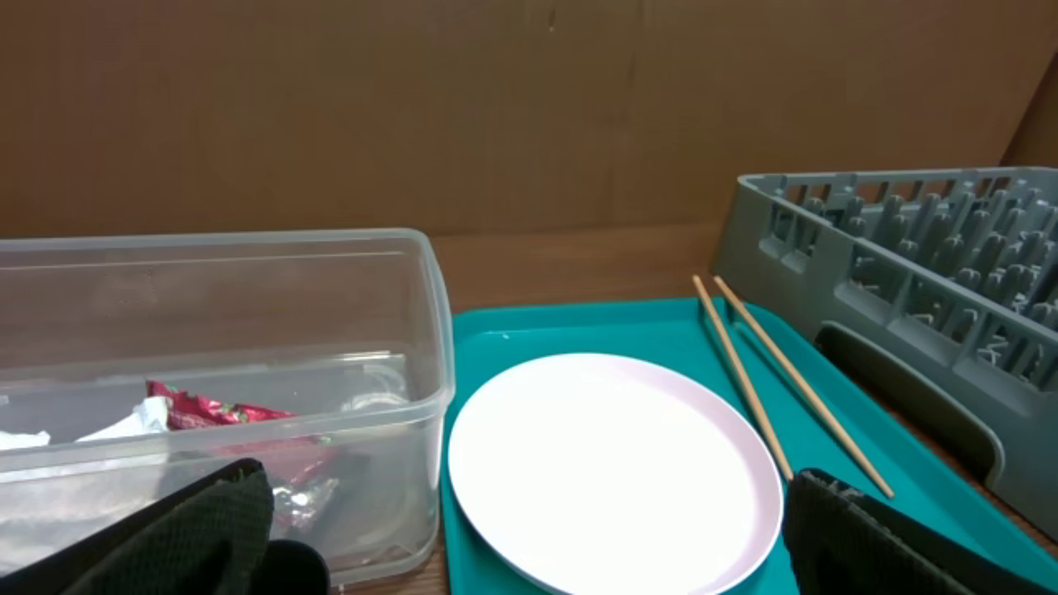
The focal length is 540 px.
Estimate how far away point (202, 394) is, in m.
0.36
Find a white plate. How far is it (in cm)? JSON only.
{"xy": [619, 488], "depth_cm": 30.7}
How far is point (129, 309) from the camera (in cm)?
33.7
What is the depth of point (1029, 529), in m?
0.32
